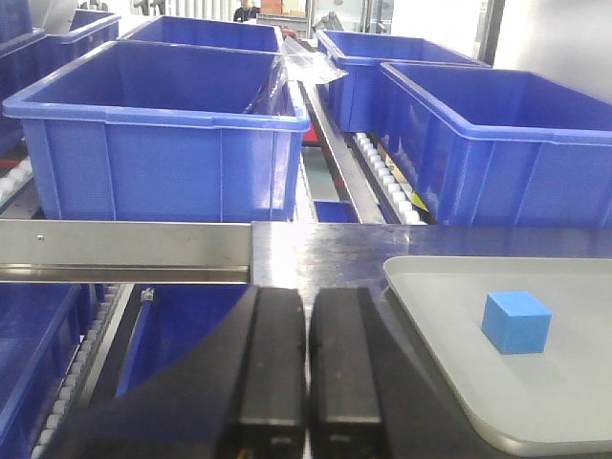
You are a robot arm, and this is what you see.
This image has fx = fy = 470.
Between the spot at (64, 397) and the shelf @ (124, 248), the lens is nearest to the shelf @ (124, 248).
The depth of the tray @ (574, 382) is 34 centimetres.
Of the spot at (300, 142) and the spot at (55, 369), the lower depth value goes to the spot at (300, 142).
The depth of the spot at (511, 315) is 36 centimetres.
